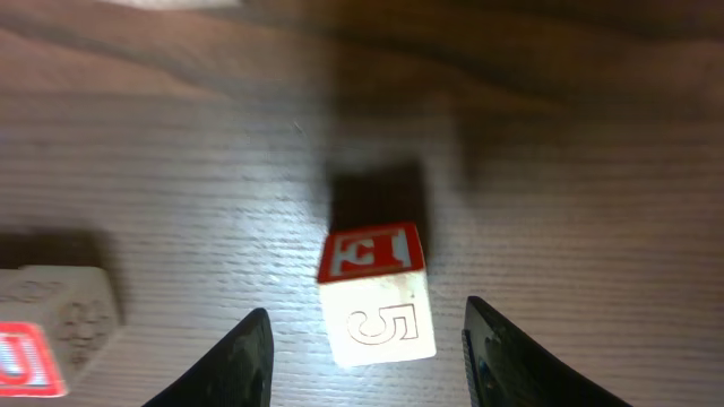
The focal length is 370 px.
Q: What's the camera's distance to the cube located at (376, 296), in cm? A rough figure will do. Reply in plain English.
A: In this image, the depth of the cube located at (376, 296) is roughly 10 cm.
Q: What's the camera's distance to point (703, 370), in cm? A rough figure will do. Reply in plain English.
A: In this image, the depth of point (703, 370) is roughly 14 cm.
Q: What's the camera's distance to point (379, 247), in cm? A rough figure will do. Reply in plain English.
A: In this image, the depth of point (379, 247) is roughly 11 cm.
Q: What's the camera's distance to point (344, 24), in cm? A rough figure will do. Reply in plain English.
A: In this image, the depth of point (344, 24) is roughly 10 cm.
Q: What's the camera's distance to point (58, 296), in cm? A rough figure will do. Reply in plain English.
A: In this image, the depth of point (58, 296) is roughly 12 cm.
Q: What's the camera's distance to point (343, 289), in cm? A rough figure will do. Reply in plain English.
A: In this image, the depth of point (343, 289) is roughly 10 cm.
